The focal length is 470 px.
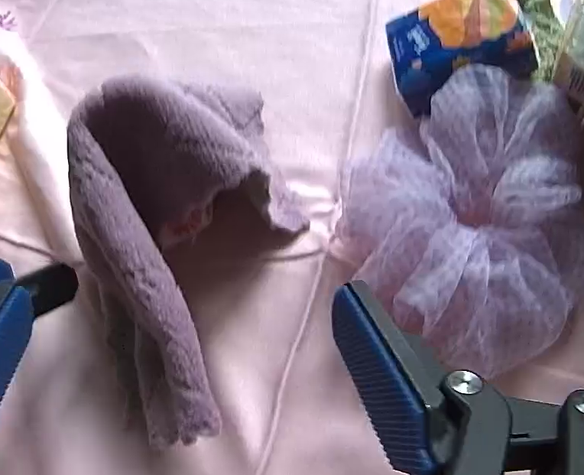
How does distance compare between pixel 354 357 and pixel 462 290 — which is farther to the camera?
pixel 462 290

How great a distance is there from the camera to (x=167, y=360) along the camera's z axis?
152 mm

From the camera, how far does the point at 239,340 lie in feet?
0.657

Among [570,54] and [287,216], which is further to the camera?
[287,216]

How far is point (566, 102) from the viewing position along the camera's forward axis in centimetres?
17.8

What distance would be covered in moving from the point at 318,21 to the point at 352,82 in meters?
0.054

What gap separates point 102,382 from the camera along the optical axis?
19.6cm

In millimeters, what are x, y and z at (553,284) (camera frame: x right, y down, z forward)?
(96, 20, 153)

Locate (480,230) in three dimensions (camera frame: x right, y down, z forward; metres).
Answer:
(0.074, 0.000, 0.175)

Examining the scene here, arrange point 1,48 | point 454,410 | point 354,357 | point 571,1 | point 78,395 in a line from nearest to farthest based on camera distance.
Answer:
point 454,410, point 354,357, point 78,395, point 571,1, point 1,48

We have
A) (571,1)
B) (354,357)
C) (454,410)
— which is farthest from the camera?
(571,1)

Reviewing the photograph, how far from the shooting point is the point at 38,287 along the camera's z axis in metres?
0.169

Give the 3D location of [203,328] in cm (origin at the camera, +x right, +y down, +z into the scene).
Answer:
(-3.8, 4.1, 20.5)

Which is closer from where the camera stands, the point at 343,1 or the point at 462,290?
the point at 462,290

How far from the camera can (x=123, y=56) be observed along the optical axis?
0.282 metres

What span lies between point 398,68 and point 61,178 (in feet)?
0.619

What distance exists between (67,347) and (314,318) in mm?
116

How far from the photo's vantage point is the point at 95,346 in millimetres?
204

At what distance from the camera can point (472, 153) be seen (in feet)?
0.605

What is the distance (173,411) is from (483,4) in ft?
0.732

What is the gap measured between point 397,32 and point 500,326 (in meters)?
0.154

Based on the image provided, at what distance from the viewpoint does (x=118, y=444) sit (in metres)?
0.183

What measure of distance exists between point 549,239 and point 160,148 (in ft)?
0.512
